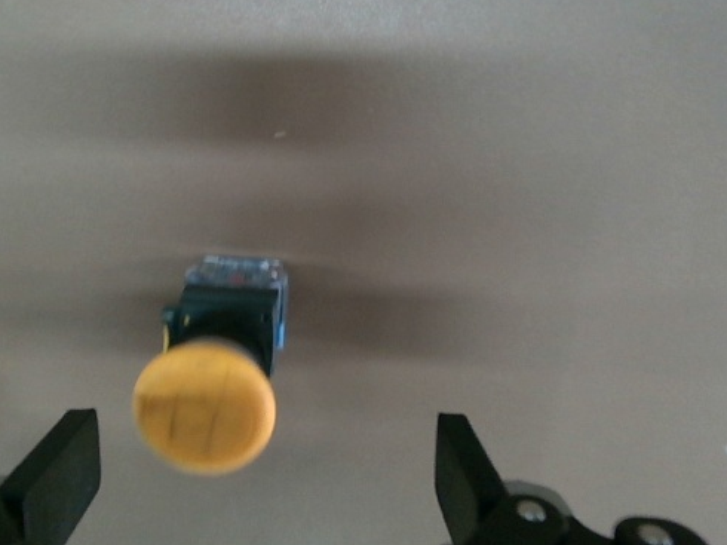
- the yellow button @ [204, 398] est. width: 4 cm
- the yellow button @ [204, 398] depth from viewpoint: 15 cm
